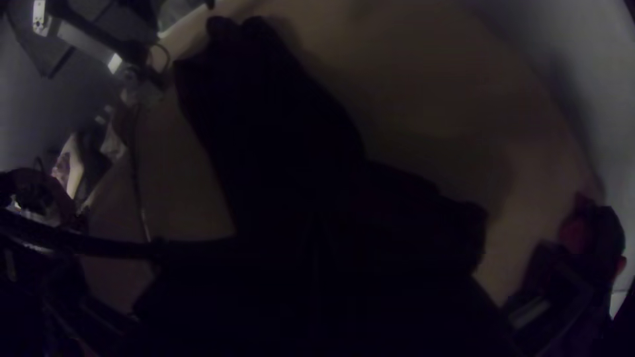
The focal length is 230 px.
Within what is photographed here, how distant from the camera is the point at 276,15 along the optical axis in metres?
0.422

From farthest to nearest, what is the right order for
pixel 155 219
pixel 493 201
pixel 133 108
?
pixel 133 108 > pixel 155 219 > pixel 493 201

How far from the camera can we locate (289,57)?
1.138 feet

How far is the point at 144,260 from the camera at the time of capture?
0.260 m

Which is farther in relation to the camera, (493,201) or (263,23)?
(263,23)

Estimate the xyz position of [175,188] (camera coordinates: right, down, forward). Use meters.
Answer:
(-0.231, 0.059, 0.314)

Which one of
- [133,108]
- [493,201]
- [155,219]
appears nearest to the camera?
[493,201]

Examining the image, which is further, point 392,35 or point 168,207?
point 392,35

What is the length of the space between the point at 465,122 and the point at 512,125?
93 millimetres

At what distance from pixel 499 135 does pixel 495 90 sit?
82mm

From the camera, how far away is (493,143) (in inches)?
9.87

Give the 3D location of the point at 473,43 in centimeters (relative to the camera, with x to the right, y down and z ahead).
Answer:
(28.9, -20.2, 31.4)

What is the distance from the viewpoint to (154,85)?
37.8cm

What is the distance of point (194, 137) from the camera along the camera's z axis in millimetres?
341

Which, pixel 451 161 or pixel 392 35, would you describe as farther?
pixel 392 35

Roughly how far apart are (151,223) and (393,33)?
0.538 metres

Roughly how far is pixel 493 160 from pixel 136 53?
0.653 metres

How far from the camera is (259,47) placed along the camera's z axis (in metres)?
0.356

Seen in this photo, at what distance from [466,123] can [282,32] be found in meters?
0.359

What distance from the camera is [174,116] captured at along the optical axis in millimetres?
371

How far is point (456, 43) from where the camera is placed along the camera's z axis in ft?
1.048

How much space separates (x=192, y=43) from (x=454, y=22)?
596 millimetres

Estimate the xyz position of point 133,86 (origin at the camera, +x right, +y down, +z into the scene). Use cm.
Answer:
(-38.6, -13.6, 34.5)
